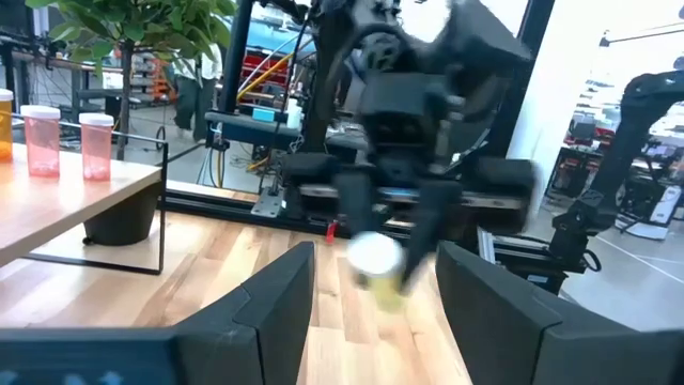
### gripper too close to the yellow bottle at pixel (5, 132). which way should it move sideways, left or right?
right

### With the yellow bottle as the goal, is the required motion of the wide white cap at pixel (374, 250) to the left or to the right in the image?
left

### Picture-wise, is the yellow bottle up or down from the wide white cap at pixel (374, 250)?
up

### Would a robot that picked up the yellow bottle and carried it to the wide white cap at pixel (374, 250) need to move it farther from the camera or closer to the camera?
closer

